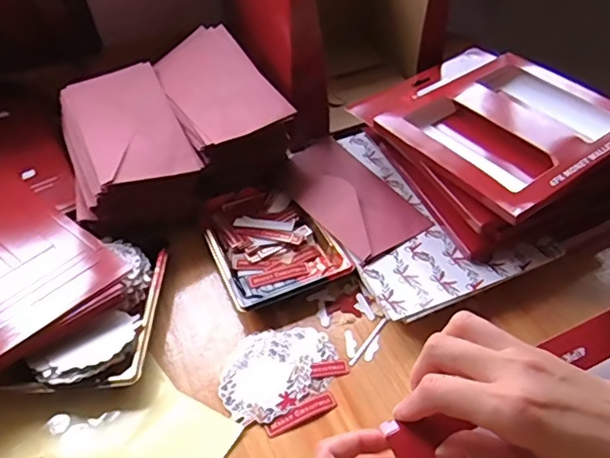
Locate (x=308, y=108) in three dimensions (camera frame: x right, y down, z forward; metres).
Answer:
(0.007, -0.133, 0.629)

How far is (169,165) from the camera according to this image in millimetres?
544

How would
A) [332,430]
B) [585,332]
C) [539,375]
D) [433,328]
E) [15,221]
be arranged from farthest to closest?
1. [15,221]
2. [433,328]
3. [332,430]
4. [585,332]
5. [539,375]

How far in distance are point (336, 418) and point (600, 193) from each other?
35.2 centimetres

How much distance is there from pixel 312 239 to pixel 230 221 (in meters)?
0.089

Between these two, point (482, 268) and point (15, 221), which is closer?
point (482, 268)

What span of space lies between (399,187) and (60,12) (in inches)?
18.35

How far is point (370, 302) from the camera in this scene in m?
0.486

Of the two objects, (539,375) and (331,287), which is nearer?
(539,375)

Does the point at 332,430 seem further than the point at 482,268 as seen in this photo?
No

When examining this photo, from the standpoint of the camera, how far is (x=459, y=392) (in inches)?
10.25

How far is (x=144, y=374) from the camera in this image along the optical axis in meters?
0.456

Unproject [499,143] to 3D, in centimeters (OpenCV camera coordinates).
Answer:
(18.8, -8.1, 51.3)

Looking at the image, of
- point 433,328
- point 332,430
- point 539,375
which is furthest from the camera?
point 433,328

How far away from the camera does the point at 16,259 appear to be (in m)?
0.506

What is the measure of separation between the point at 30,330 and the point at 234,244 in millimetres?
191

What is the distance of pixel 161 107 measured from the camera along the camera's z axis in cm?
59.9

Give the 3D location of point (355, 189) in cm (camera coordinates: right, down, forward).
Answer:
(5.4, -3.9, 55.8)

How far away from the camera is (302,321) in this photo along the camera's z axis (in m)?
0.484

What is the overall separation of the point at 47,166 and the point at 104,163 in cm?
12.9

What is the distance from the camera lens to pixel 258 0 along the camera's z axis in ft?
2.085

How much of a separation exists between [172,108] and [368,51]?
373 mm

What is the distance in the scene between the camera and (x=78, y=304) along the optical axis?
472 millimetres
